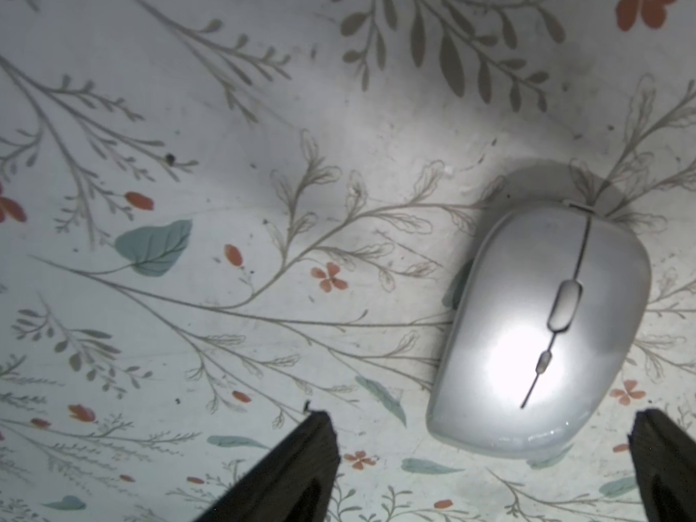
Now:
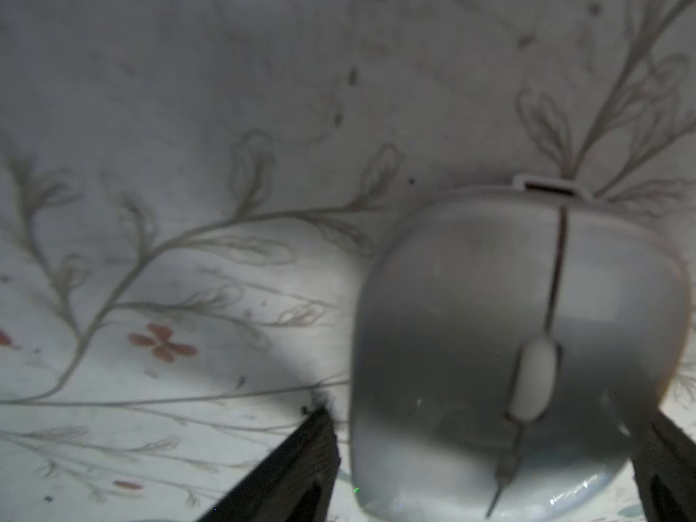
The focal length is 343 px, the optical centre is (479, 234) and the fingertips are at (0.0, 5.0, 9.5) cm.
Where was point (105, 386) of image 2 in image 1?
[276, 305]
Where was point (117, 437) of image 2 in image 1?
[259, 349]
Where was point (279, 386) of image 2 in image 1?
[386, 321]
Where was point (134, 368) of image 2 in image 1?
[302, 293]
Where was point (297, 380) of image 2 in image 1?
[400, 318]
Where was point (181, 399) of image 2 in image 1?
[318, 323]
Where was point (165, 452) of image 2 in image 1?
[284, 368]
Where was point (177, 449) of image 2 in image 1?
[294, 367]
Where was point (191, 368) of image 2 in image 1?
[337, 298]
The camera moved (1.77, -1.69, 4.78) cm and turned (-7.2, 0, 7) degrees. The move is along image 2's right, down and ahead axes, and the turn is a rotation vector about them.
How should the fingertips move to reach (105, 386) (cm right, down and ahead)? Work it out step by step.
Match in image 1: (276, 305)
Lens distortion: small
With the camera's turn undone = (276, 305) rotated by (7.2, 0, -7) degrees = (288, 285)
Parallax in x = 288 - 105 = 183 px
Pixels from centre = 288 - 479 = -191 px
Depth = (focal length × move right - pixels from centre × move ahead) / parallax = (343 × 1.77 - (-191) × 4.78) / 183 = (607.11 - (-912.98)) / 183 = 1520.09 / 183 = 8.3 cm
Right of the camera ≈ -9.1 cm
Down from the camera ≈ 3.5 cm
From the fingertips = (right, down, depth) - fingertips = (-9.1, 3.5, 8.3) - (0.0, 5.0, 9.5) = (-9.1, -1.5, -1.2) cm
Between the fingers? no
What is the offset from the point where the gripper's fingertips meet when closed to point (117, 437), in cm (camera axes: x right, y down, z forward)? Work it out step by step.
Match in image 1: (259, 349)
Lens distortion: small
With the camera's turn undone = (259, 349) rotated by (7.2, 0, -7) degrees = (280, 327)
Parallax in x = 280 - 117 = 163 px
Pixels from centre = 280 - 479 = -199 px
Depth = (focal length × move right - pixels from centre × move ahead) / parallax = (343 × 1.77 - (-199) × 4.78) / 163 = (607.11 - (-951.22)) / 163 = 1558.33 / 163 = 9.6 cm
Right of the camera ≈ -10.2 cm
Down from the camera ≈ 5.3 cm
From the fingertips = (right, down, depth) - fingertips = (-10.2, 5.3, 9.6) - (0.0, 5.0, 9.5) = (-10.2, 0.3, 0.1) cm
Between the fingers? no
